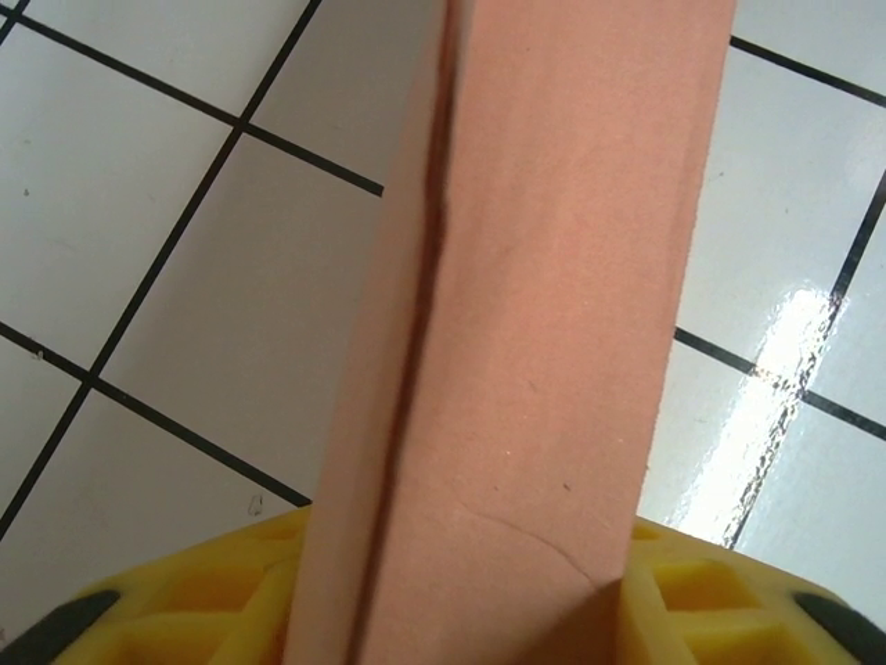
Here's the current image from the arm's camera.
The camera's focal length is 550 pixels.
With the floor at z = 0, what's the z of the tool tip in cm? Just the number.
7.4
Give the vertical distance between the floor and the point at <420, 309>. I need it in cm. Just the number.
11.3
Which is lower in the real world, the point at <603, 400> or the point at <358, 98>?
point at <358, 98>
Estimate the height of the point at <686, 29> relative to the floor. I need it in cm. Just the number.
11.1
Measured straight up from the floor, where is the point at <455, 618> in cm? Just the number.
10.8
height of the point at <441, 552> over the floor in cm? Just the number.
10.9
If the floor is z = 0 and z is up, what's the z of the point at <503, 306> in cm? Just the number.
11.1
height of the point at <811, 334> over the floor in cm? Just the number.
0.0
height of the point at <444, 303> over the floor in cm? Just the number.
11.3
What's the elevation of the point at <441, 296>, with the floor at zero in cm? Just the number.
11.3
